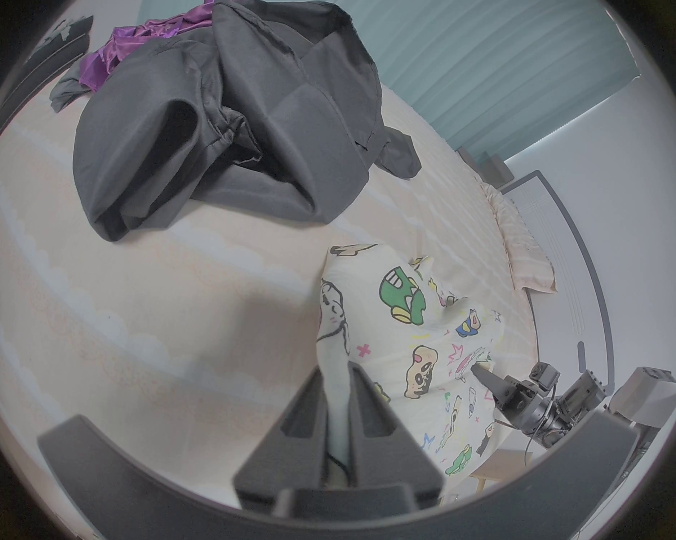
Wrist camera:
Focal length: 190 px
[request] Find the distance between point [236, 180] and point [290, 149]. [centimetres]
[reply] 4.5 cm.
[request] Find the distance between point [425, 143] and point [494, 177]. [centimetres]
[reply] 120.2 cm.
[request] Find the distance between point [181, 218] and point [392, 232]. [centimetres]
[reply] 20.9 cm.
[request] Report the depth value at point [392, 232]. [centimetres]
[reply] 21.8 cm.
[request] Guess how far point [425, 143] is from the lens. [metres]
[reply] 0.523 m.
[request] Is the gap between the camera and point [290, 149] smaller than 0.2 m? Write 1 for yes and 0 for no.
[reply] 1
